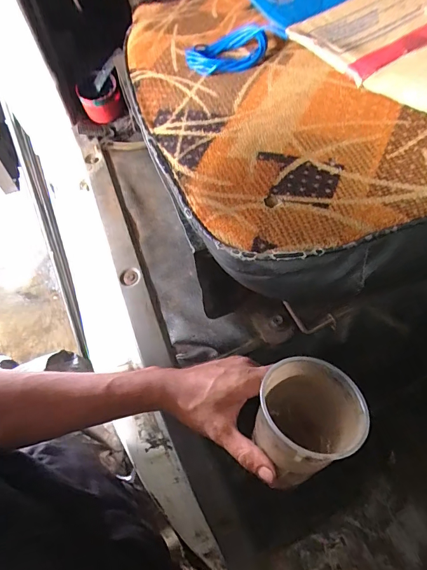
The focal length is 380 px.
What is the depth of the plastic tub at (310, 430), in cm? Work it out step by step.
Edges: (295, 357), (295, 486)
Actual span ≈ 12.0 cm
Apparent span = 486 - 357 = 129 px
Distance from the camera = focal length × actual span / apparent span = 380 × 12.0 / 129 = 35.3 cm
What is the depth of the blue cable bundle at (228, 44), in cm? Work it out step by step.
Edges: (189, 68), (267, 36)
Actual span ≈ 9.1 cm
Apparent span = √((267 - 189)² + (68 - 36)²) = 84 px
Distance from the camera = focal length × actual span / apparent span = 380 × 9.1 / 84 = 41.2 cm
